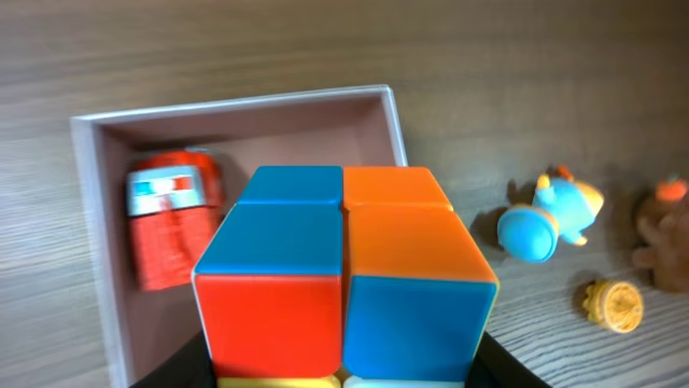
The range from the camera to the point at (23, 115) is 26.8 cm.
In camera coordinates, the point at (307, 96) has a depth of 24.2 cm.
The camera's distance to the point at (190, 183) comes out to 22.6 cm.
